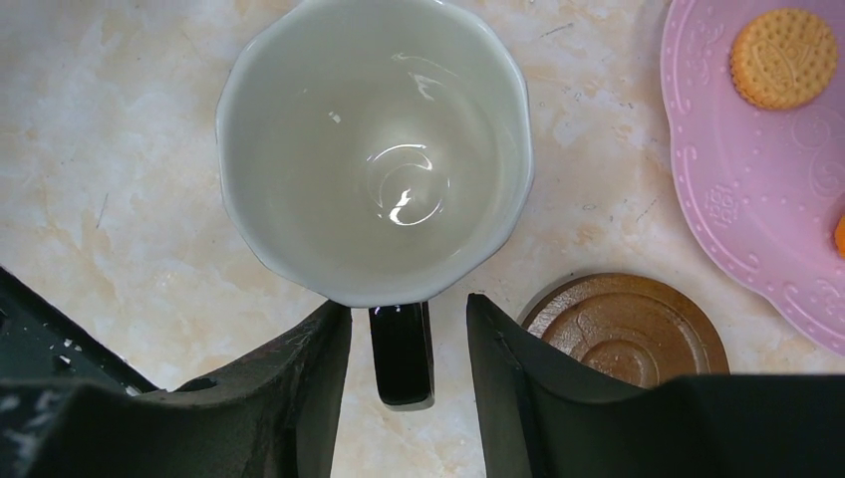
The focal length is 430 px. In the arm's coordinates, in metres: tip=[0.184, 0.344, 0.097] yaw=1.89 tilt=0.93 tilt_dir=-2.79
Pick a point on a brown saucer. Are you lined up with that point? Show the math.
Brown saucer: pixel (614, 319)
Where the gripper would land if it went straight down: (411, 301)
Gap right in the image ≈ 0.099 m
Gap up in the image ≈ -0.014 m
Image right, in the arm's axes = (cos(yaw), sin(yaw)) = (cos(1.89), sin(1.89)) = (-0.314, 0.949)
Image up, in the arm's axes = (-sin(yaw), cos(yaw)) = (-0.949, -0.314)
Move = gap right * image right + gap up * image up = 0.099 * (-0.314, 0.949) + (-0.014) * (-0.949, -0.314) = (-0.018, 0.098) m
Target = tip + move = (0.184, 0.344) + (-0.018, 0.098) = (0.166, 0.442) m
Distance to move = sqrt((-0.018)^2 + 0.098^2) = 0.100 m
Lined up (within 0.02 m)? 0.100 >= 0.02, so no
